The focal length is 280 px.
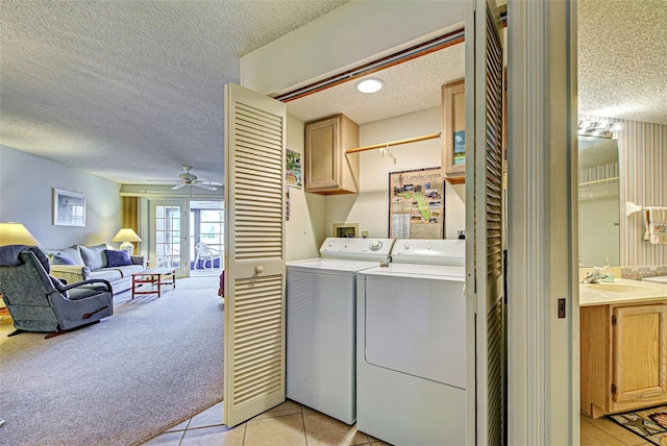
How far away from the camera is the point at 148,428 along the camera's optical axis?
174 cm

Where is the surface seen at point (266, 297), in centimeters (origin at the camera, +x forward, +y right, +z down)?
(191, -45, 50)

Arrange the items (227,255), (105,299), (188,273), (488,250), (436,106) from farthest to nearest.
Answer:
(188,273) > (105,299) > (436,106) > (227,255) > (488,250)

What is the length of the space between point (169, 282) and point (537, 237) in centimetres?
713

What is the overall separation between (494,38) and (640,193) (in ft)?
7.57

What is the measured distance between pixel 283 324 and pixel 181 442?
2.77 feet

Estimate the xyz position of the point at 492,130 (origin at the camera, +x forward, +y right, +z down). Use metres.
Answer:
(0.96, 0.54, -0.31)

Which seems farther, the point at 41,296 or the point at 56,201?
the point at 56,201

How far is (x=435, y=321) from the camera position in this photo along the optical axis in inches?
56.4

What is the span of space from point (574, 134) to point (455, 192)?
127cm

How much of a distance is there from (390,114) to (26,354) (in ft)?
13.7

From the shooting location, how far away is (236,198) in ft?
5.74

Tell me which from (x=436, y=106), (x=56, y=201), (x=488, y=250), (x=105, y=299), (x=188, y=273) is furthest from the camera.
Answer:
(x=188, y=273)

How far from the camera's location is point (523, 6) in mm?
903

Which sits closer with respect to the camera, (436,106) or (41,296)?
(436,106)

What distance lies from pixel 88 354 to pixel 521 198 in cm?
381

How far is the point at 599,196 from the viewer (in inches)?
89.0

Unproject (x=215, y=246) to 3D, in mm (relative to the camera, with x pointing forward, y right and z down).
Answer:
(8125, -3380, 670)

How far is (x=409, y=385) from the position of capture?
1.52m

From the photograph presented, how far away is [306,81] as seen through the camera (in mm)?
1804

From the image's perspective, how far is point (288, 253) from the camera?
2.33m

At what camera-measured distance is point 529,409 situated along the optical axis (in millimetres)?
879
